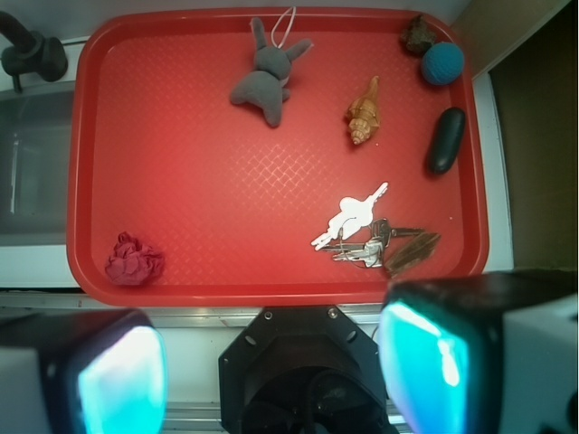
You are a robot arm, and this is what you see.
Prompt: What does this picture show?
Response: It shows a top-down view of a red tray with several small items spread on it, with parts of a gripper at the bottom edge.

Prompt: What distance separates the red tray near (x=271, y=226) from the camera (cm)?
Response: In camera coordinates, the red tray near (x=271, y=226) has a depth of 30.0 cm.

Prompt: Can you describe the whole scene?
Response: A red tray seen from above holds a scattering of small objects, including a gray plush bunny, a tan seashell, a blue ball, a dark oblong object, some keys and a crumpled dark pink item. There is a gray sink-like basin with a dark faucet to the left. Parts of the gripper, with glowing blue-white areas, show along the bottom edge.

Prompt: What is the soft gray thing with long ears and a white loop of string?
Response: A plush bunny

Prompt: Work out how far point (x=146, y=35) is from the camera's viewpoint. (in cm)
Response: The distance from the camera to point (x=146, y=35) comes out to 31.5 cm.

